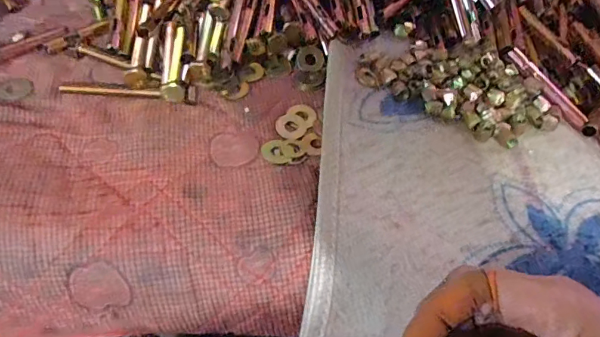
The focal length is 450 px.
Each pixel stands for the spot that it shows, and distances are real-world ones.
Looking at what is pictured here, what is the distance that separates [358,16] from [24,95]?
0.930 feet

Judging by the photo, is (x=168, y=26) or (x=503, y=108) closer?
(x=503, y=108)

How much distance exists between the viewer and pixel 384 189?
0.313 m

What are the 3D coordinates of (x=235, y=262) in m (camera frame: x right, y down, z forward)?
(-0.041, 0.060, 0.286)

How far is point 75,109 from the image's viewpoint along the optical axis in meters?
0.341

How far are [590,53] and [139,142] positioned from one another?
38.5 cm

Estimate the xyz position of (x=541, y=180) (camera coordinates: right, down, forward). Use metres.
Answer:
(0.176, 0.008, 0.328)

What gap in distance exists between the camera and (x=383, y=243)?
0.937ft

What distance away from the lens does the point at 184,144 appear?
0.329 metres

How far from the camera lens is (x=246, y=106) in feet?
1.198

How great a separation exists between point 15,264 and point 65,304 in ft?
0.130

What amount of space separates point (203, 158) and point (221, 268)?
0.083m

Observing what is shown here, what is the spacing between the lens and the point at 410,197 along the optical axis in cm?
31.3

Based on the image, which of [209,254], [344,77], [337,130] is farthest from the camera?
[344,77]

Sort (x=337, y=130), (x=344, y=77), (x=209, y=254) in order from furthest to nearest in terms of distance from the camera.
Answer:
(x=344, y=77)
(x=337, y=130)
(x=209, y=254)

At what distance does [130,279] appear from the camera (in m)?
0.281

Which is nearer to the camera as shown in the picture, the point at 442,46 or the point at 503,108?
the point at 503,108

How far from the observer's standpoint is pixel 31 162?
30.6 centimetres

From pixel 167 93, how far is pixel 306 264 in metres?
0.161

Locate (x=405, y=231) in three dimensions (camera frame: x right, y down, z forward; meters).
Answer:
(0.069, 0.042, 0.296)

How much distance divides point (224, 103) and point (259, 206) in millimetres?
106

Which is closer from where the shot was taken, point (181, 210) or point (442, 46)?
point (181, 210)

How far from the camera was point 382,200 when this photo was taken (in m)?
0.307
